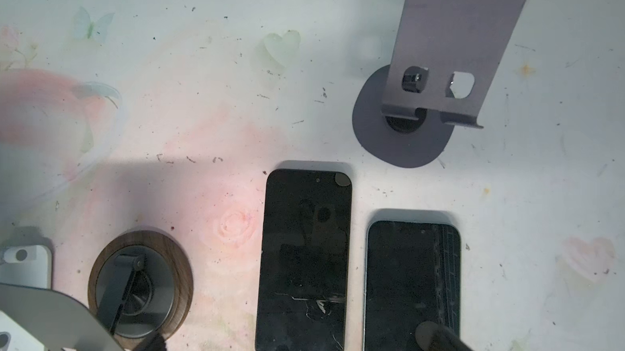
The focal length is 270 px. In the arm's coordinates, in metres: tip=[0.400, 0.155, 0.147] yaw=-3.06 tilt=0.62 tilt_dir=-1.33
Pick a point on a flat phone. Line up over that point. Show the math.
Flat phone: at (301, 270)
Going straight down, the gripper lands at: (309, 278)
Offset right in the picture ≈ -0.007 m
Offset up in the picture ≈ 0.006 m
Picture right, in the arm's axes = (cos(yaw), sin(yaw)) = (cos(-3.06), sin(-3.06)) = (-0.997, -0.082)
Picture up, in the arm's axes = (-sin(yaw), cos(yaw)) = (0.082, -0.997)
Move = offset right × picture right + offset up × picture up = -0.007 × (-0.997, -0.082) + 0.006 × (0.082, -0.997) = (0.007, -0.005) m
Target = tip + move = (0.400, 0.155) + (0.007, -0.005) = (0.407, 0.150) m
Distance to move = √(0.007² + (-0.005)²) = 0.009 m
Lined up to begin with (within 0.02 m)? 0.009 < 0.02, so yes
